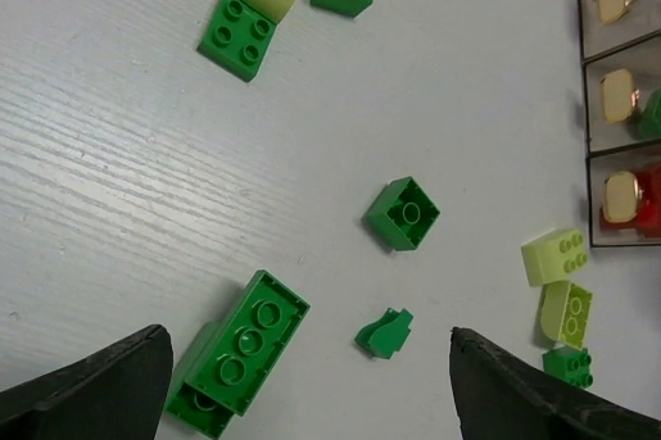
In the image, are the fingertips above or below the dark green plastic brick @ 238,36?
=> below
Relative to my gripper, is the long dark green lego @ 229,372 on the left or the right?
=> left
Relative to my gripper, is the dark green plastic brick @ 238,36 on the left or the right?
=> left
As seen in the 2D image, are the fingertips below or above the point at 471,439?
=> above
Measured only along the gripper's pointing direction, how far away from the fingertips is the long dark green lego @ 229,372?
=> ~3.6 cm
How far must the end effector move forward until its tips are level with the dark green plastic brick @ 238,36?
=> ~18.0 cm
